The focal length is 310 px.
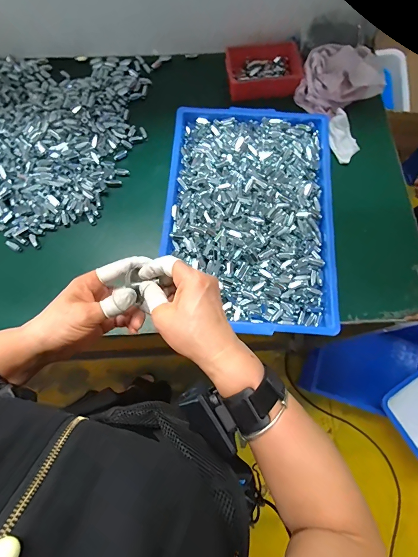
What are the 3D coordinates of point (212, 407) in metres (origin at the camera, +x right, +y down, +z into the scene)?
(0.004, 0.120, 0.293)

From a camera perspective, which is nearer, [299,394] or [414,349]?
[414,349]

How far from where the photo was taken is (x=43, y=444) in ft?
0.597

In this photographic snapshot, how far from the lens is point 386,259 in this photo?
0.570 meters

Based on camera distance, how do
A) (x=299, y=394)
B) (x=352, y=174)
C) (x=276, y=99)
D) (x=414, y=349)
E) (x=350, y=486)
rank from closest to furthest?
(x=350, y=486)
(x=352, y=174)
(x=276, y=99)
(x=414, y=349)
(x=299, y=394)

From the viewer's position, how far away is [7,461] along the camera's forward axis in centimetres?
16.6

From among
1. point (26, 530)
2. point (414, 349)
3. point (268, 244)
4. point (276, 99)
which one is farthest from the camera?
point (414, 349)

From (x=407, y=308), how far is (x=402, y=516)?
115.2 centimetres

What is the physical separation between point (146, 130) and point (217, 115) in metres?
0.147

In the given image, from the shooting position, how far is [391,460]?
1197 millimetres

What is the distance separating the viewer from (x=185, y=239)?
0.528m

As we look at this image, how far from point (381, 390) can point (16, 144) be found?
1331mm

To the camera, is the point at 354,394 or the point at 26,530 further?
the point at 354,394

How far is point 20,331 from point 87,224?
0.324 meters

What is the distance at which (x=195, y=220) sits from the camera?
21.02 inches

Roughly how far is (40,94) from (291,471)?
0.794 m

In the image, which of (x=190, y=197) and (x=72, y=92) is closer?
(x=190, y=197)

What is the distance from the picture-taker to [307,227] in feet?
1.798

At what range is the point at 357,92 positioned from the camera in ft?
2.093

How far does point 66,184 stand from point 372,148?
59.8 cm

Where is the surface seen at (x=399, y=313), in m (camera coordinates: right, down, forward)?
(0.322, 0.060, 0.529)

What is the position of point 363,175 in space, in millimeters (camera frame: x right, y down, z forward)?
(299, -200, 606)

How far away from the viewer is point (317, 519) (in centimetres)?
24.7
